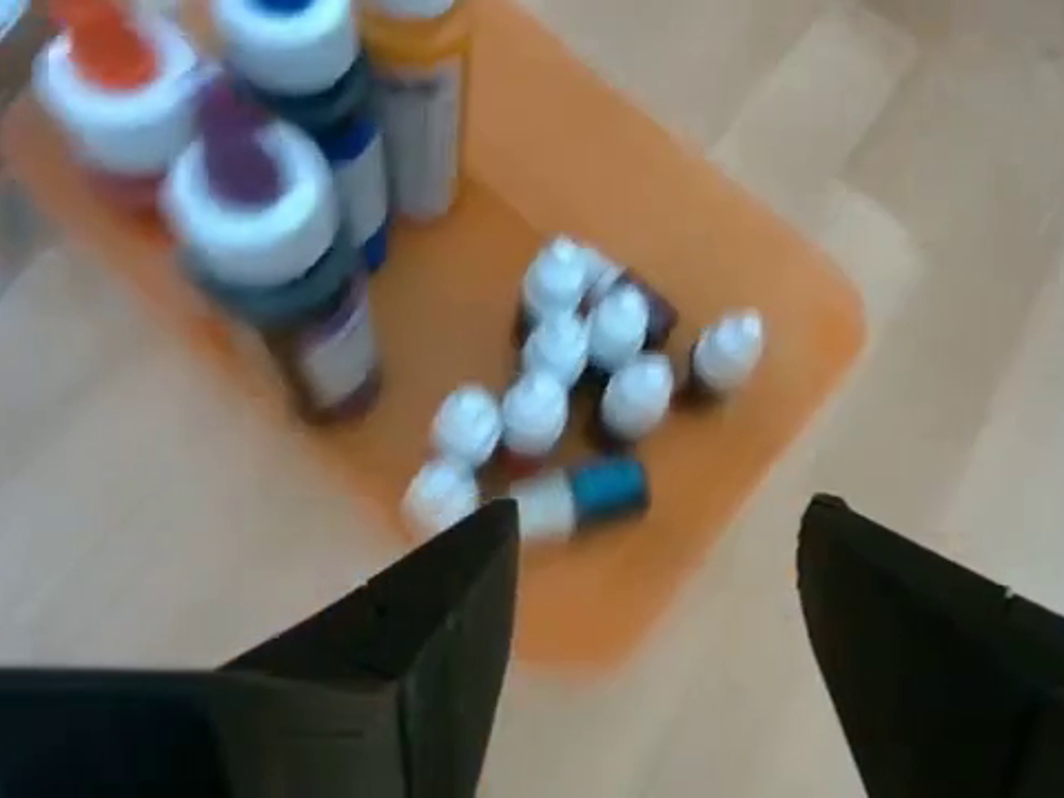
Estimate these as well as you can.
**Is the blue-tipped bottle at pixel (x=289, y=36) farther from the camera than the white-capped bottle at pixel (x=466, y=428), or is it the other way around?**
white-capped bottle

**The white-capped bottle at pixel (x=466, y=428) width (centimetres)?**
1.8

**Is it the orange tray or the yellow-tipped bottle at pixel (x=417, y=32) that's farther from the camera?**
orange tray

